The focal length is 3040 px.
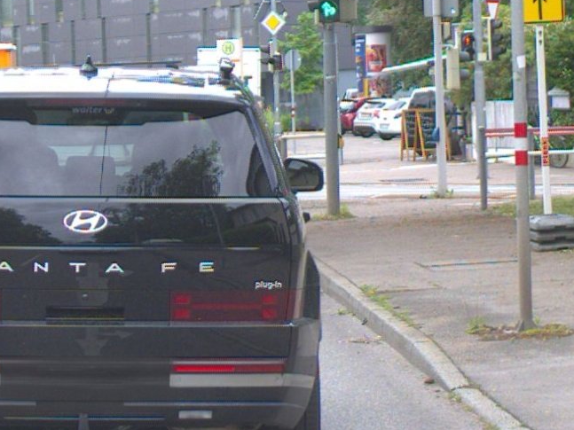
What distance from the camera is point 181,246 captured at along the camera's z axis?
36.6 feet

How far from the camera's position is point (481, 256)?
27304mm

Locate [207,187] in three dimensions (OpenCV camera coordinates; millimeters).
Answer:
(-293, -99, 11206)

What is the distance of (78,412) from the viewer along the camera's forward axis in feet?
36.8

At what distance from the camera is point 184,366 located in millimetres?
11199

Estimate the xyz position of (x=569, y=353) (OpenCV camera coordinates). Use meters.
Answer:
(1.61, 0.78, 17.53)

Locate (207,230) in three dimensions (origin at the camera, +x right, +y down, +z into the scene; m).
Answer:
(-0.29, 0.05, 11.21)

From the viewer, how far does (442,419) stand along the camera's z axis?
15389 mm

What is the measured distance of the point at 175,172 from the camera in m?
13.4

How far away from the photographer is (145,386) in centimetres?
1119

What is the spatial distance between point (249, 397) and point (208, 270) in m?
0.50

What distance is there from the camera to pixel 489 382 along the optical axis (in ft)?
54.8

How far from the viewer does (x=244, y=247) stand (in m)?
11.2
